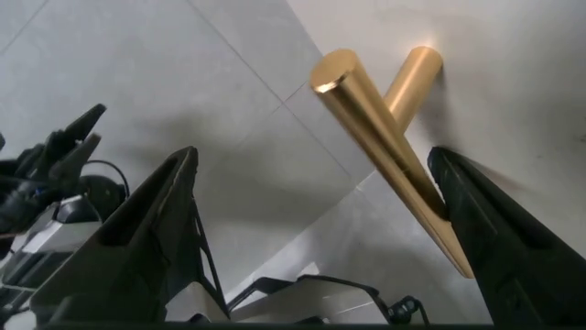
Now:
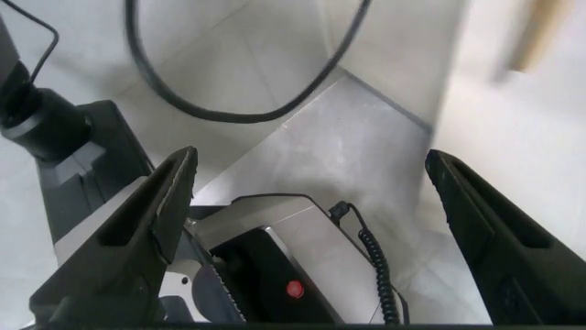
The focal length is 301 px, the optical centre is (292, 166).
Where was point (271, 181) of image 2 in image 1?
[344, 255]
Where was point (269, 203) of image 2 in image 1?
[330, 289]
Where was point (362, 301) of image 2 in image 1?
out of view
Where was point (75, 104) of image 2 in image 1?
hidden
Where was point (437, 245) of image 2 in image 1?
out of view
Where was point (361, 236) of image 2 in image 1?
out of view
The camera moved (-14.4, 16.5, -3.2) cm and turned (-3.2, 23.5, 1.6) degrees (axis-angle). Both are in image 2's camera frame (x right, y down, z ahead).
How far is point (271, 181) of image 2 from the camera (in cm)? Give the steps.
In image 1: (344, 255)
Lens distortion: small
With the camera's turn undone = (344, 255) rotated by (3.2, -23.5, -1.6) degrees = (221, 238)
Parallax in y = 238 - 181 = 57 px
Pixels from centre = 238 - 166 = 72 px
Depth = (focal length * move down - pixels from centre * move ahead) / parallax = (301 * 16.5 - 72 * (-3.2)) / 57 = (4966.5 - (-230.4)) / 57 = 5196.9 / 57 = 91.2 cm
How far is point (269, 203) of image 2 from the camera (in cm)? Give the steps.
In image 1: (330, 289)
Lens distortion: small
With the camera's turn undone = (330, 289) rotated by (3.2, -23.5, -1.6) degrees = (208, 274)
Parallax in y = 274 - 203 = 71 px
Pixels from centre = 274 - 166 = 108 px
Depth = (focal length * move down - pixels from centre * move ahead) / parallax = (301 * 16.5 - 108 * (-3.2)) / 71 = (4966.5 - (-345.6)) / 71 = 5312.1 / 71 = 74.8 cm
